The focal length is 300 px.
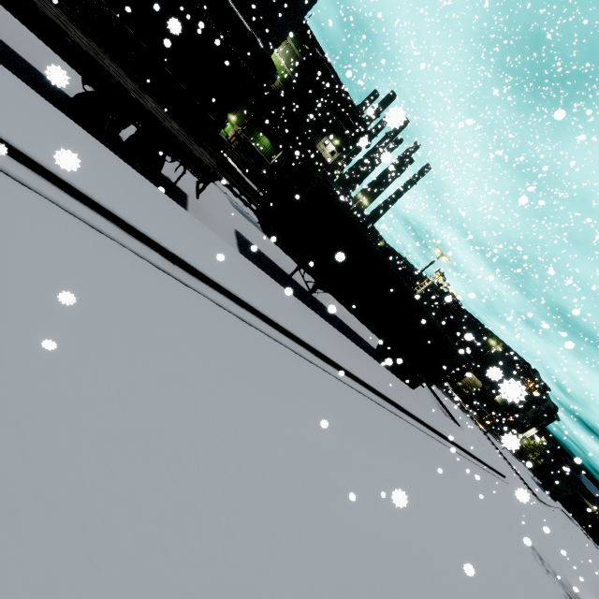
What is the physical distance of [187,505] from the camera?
2980 mm

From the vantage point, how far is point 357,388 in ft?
32.1

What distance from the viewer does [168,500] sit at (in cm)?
287

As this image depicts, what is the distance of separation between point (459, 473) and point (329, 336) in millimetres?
8811

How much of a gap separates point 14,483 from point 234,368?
3262 millimetres

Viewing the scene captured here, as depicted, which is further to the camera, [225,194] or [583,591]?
[583,591]

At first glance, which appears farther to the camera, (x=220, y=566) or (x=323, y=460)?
(x=323, y=460)

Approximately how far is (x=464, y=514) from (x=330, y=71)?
134 ft

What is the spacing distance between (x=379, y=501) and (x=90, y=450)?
18.1ft

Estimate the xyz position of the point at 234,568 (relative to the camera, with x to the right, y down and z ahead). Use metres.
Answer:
(-0.63, 2.60, 2.90)

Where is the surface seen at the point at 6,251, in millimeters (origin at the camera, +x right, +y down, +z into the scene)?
(-3306, -543, 3375)

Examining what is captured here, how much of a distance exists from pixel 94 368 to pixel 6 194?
9.24ft

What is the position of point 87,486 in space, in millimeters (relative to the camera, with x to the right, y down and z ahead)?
(-1734, 1527, 2449)

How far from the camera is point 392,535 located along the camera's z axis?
216 inches

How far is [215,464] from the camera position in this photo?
140 inches

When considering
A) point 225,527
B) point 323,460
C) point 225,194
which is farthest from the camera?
point 225,194

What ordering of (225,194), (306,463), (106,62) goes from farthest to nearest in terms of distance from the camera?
(225,194) > (106,62) > (306,463)

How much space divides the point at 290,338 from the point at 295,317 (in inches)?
46.7

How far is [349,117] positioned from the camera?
37188 mm

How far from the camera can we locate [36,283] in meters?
3.38

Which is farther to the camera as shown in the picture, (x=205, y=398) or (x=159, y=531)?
(x=205, y=398)

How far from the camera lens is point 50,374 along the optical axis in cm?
282

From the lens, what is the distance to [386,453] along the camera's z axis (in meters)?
8.04
